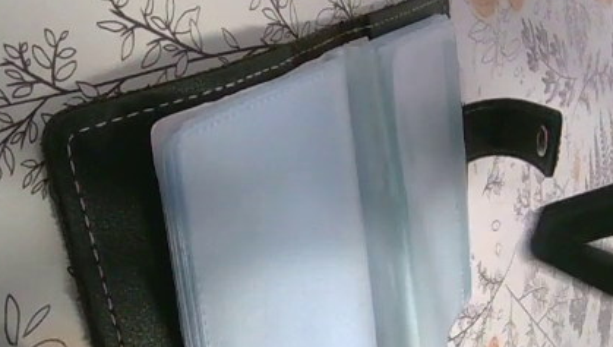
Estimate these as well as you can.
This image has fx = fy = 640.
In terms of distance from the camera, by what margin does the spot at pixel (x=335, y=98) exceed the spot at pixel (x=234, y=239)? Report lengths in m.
Depth difference is 0.033m.

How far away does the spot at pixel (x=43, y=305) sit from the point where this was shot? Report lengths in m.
It's about 0.094m away.

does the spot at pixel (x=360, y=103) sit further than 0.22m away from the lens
no

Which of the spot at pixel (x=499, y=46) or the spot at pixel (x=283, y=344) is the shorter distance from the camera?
The spot at pixel (x=283, y=344) is nearer.

